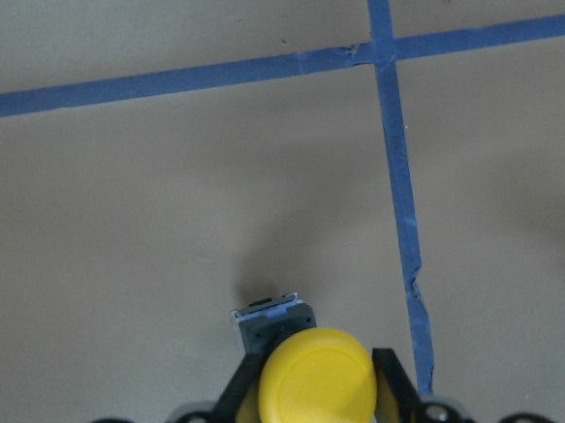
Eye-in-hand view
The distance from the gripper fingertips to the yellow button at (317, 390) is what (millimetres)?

21 mm

